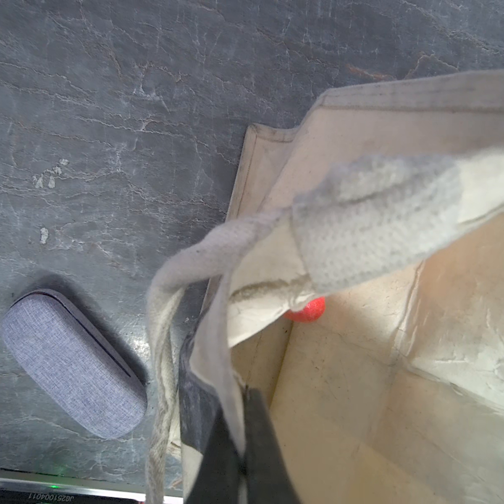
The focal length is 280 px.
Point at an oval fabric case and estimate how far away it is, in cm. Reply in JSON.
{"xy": [64, 352], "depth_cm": 25.8}
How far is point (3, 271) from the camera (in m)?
0.267
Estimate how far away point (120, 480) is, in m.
0.346
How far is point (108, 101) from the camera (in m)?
0.269
